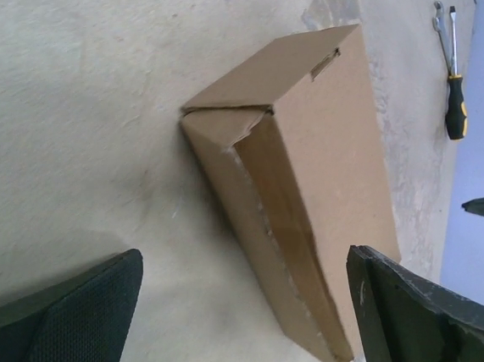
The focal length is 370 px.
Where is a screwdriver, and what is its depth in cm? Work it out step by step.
Location: (457, 117)
Opposite edges: (456, 12), (456, 139)
Span in pixels = 139 - 12 = 127 px
Real span ≈ 20.1 cm
Depth = focal length · real span / span in pixels = 370 · 20.1 / 127 = 58.6 cm
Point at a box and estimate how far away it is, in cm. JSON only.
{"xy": [280, 123], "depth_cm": 14.0}
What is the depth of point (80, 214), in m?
0.134
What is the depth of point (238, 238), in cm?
20.1
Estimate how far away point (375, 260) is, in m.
0.138
